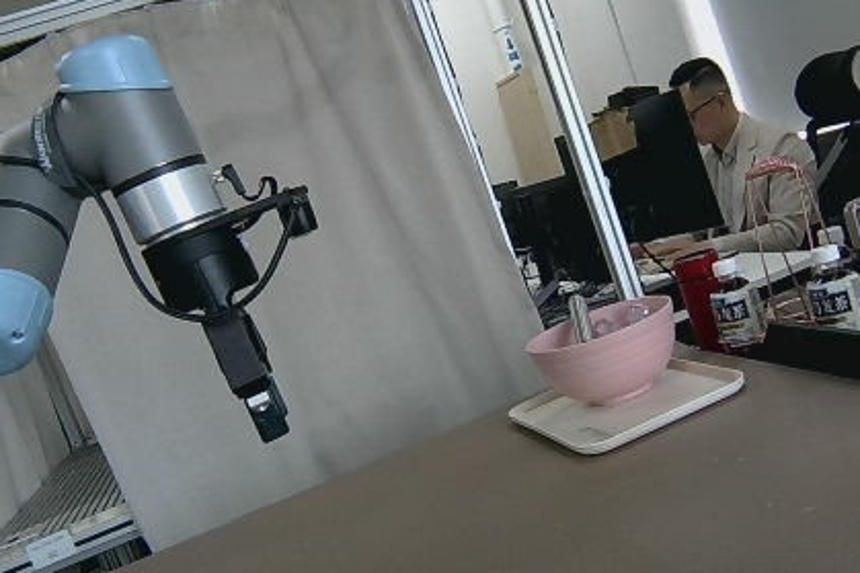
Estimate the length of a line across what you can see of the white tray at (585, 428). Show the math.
Real size ≈ 26.8 cm
Opposite edges: (536, 431), (743, 380)
Apparent size = √((743 − 536)² + (431 − 380)²) = 213 px
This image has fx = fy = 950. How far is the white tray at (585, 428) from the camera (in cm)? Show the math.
Depth = focal length × real size ÷ apparent size = 950 × 26.8 ÷ 213 = 119.5 cm
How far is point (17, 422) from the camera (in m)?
2.421
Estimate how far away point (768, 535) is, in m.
0.717
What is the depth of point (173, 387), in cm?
184.1
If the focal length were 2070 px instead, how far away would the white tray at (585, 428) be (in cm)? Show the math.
Depth = focal length × real size ÷ apparent size = 2070 × 26.8 ÷ 213 = 260.5 cm
